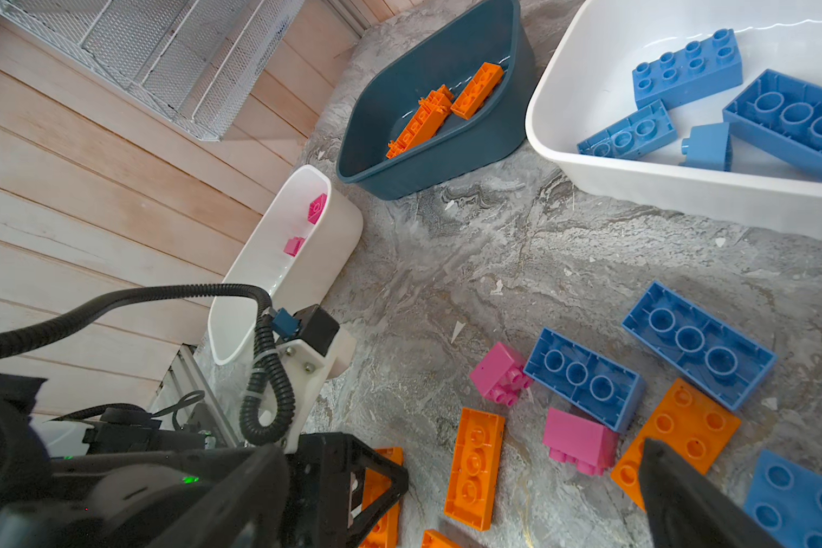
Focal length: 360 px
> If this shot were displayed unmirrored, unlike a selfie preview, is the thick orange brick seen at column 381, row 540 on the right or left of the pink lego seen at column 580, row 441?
left
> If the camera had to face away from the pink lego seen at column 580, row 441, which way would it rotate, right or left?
left
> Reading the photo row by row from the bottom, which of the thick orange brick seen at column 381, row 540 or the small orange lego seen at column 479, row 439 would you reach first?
the thick orange brick
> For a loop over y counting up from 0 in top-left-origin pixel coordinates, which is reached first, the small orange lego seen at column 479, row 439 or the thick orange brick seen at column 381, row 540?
the small orange lego
